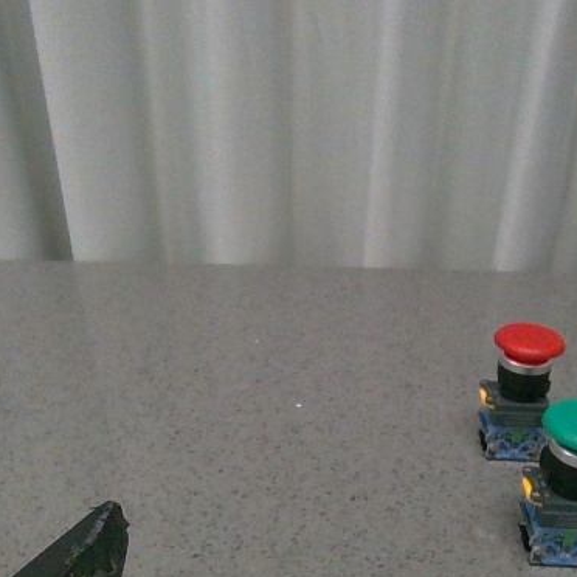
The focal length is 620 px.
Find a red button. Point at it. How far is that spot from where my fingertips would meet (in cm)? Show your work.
Where the fingertips would meet: at (371, 511), depth ~ 10.2 cm
Red button: at (526, 342), depth ~ 34.2 cm
Ahead = object depth - fingertip depth = 34.2 - 10.2 = 24.0 cm
Right of the fingertips ~ 10.7 cm
Down from the fingertips ~ -4.3 cm
Total distance = sqrt(ahead**2 + right**2 + down**2) = sqrt(24.0**2 + 10.7**2 + (-4.3)**2) = 26.6 cm
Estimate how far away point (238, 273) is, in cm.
63.3
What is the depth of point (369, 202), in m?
0.633
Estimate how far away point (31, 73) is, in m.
0.596
